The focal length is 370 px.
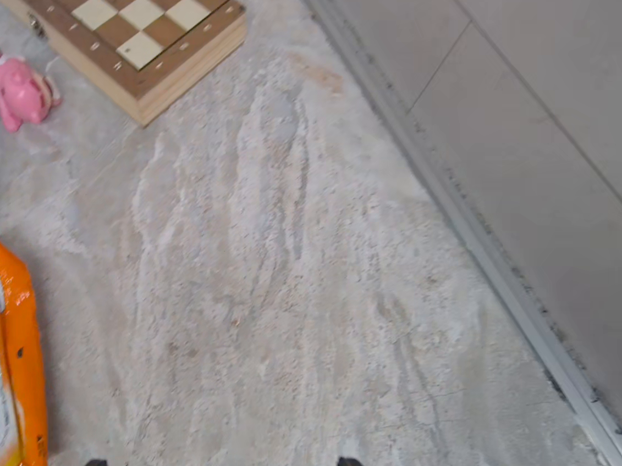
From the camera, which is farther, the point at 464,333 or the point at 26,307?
the point at 464,333

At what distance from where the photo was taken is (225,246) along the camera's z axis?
0.26 meters

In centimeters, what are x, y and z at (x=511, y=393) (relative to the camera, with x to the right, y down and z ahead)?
(12.6, 10.0, 27.4)

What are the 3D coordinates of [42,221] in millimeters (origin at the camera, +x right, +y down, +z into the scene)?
(-190, -9, 227)

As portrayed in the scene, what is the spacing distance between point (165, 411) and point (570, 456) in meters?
0.25

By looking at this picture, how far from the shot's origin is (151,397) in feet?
0.67

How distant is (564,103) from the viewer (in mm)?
294

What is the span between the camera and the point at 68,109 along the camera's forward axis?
0.27 meters

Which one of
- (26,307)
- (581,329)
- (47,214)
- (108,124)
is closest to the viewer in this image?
(26,307)

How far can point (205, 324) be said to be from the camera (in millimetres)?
232

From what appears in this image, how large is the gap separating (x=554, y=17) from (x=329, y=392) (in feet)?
0.84

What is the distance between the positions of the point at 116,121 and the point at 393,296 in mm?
244

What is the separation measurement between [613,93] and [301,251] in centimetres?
19.7

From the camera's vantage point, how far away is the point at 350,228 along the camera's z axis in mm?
292

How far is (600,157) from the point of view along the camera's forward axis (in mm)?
290

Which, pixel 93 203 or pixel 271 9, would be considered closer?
pixel 93 203

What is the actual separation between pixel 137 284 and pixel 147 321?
0.03 m

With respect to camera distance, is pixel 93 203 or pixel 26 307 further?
pixel 93 203

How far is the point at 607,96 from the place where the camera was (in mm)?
275

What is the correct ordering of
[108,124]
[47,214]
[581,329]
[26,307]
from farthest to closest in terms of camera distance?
[581,329] → [108,124] → [47,214] → [26,307]

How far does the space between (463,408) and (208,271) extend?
0.18 m

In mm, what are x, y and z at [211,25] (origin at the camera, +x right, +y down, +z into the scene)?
(-81, -153, 296)

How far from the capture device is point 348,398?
0.24 m
